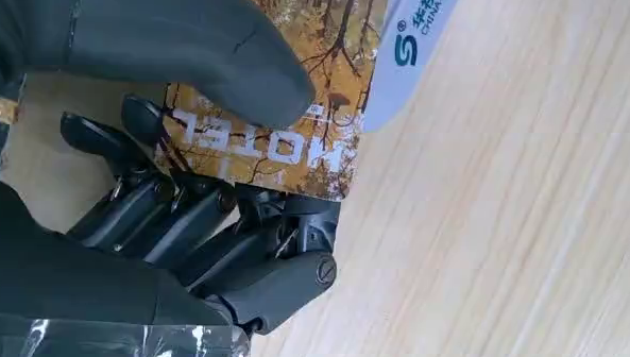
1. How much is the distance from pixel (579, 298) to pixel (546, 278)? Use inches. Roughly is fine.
1 inch
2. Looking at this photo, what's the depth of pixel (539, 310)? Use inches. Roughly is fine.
9 inches
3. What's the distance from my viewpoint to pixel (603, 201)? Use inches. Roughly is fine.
9 inches
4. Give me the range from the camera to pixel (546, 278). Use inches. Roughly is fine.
9 inches
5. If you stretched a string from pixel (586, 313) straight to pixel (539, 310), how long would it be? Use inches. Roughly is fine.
1 inch
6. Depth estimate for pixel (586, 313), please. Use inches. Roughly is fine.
9 inches
